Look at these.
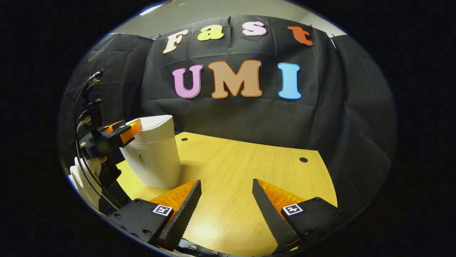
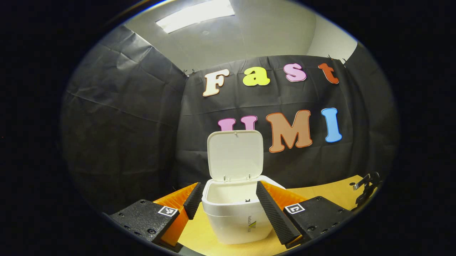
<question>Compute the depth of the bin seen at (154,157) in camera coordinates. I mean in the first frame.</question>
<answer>30.9 cm</answer>
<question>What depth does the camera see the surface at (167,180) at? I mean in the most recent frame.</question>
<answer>72.2 cm</answer>
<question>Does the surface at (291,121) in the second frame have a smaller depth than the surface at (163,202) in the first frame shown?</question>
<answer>no</answer>
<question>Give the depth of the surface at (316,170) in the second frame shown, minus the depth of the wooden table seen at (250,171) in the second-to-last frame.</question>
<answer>9.6 cm</answer>
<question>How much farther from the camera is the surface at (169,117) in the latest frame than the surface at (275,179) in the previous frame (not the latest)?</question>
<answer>40.4 cm</answer>
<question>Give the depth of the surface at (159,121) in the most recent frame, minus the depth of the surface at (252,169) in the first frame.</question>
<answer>22.8 cm</answer>
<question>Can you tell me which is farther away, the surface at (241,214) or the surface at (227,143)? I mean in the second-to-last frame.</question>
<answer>the surface at (227,143)</answer>
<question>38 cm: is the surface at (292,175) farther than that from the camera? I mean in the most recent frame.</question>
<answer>yes</answer>
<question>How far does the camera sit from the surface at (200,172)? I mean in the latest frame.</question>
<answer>85.4 cm</answer>
